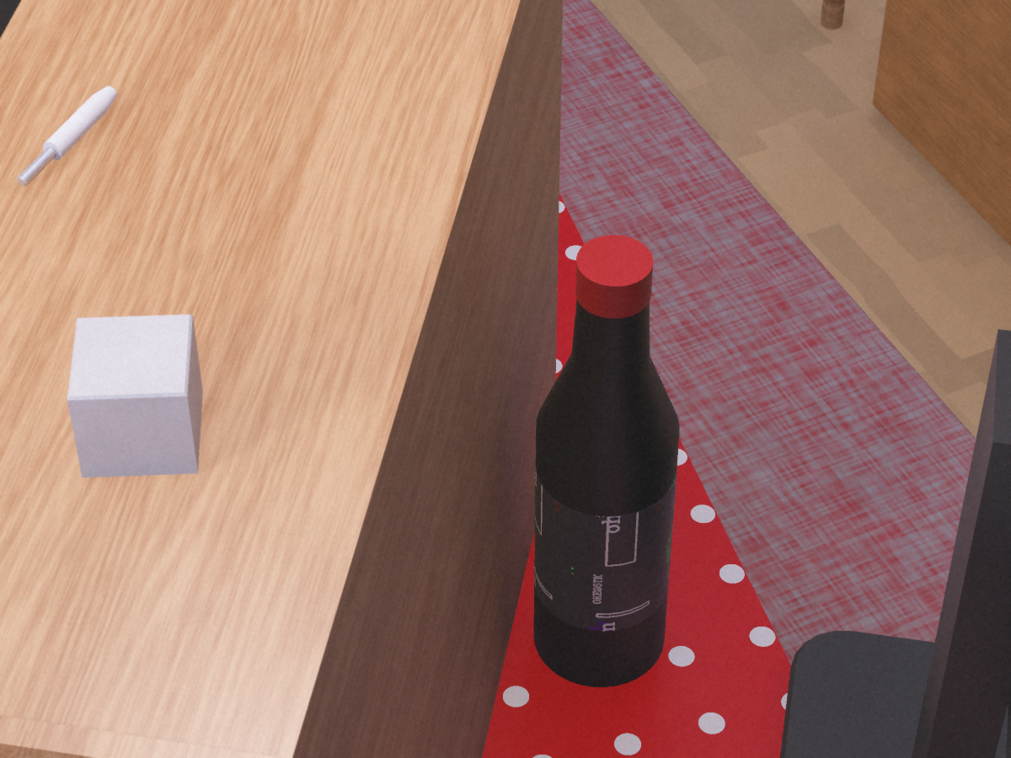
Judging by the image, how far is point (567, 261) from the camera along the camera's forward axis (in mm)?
1260

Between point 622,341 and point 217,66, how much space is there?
0.662 ft

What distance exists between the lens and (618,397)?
37.19 inches

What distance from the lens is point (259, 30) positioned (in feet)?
2.76

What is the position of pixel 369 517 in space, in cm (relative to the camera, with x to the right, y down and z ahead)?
(-4.0, 4.0, 68.3)

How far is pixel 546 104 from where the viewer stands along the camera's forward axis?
3.165 ft

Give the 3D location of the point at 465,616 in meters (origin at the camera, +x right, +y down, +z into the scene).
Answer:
(-0.016, 0.093, 0.917)

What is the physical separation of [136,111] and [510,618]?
357 mm

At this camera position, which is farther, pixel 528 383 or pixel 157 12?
pixel 528 383

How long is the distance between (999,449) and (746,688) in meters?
0.30

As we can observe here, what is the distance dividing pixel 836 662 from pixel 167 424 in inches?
18.46

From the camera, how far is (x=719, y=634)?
107.9cm

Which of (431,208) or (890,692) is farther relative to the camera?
(890,692)

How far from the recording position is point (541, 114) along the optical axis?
0.95m

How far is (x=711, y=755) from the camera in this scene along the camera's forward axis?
1031mm

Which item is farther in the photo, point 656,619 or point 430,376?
point 656,619

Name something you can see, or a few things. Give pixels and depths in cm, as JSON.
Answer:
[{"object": "bottle", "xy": [605, 481], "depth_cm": 96.1}]

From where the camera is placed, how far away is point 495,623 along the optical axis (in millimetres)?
1018
